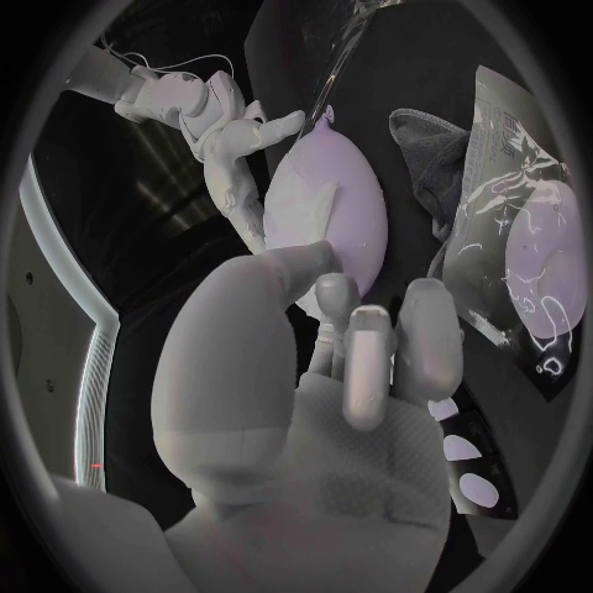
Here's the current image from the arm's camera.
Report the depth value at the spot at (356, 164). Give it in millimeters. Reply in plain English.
Relative to the camera, the spot at (356, 164) sits at a depth of 133 millimeters.
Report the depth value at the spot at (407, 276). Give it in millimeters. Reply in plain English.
In this image, the depth of the spot at (407, 276) is roughly 193 millimeters.
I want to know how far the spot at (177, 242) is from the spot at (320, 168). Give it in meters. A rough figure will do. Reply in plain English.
The spot at (177, 242) and the spot at (320, 168) sit about 1.34 meters from each other.
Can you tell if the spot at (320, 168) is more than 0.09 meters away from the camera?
Yes
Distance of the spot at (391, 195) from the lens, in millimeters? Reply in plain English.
Seen from the camera, the spot at (391, 195) lies at a depth of 171 millimeters.
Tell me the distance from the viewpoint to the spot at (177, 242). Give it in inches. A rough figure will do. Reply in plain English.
In camera coordinates, the spot at (177, 242) has a depth of 42 inches.
